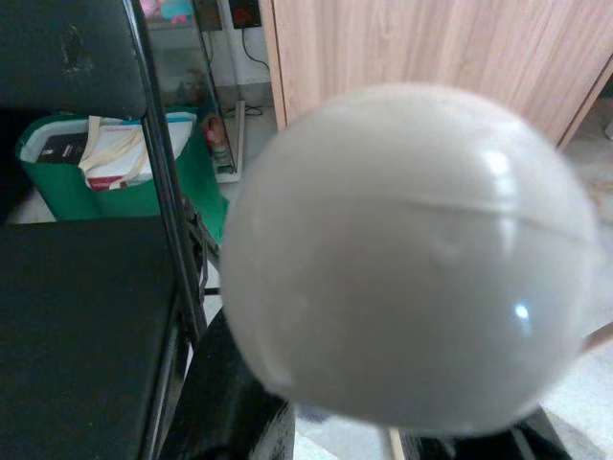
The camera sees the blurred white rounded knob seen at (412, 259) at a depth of 7.3 centimetres.
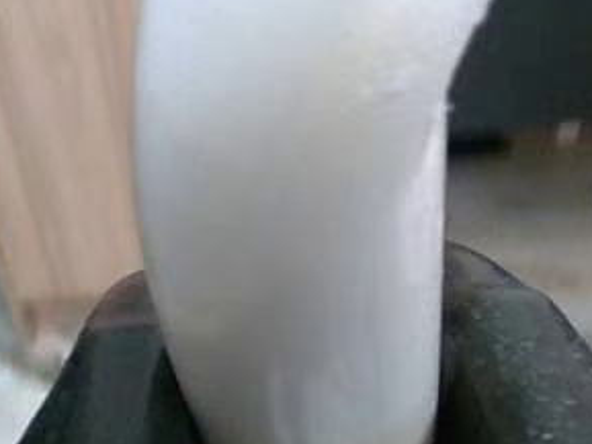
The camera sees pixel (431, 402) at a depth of 6.8 centimetres.
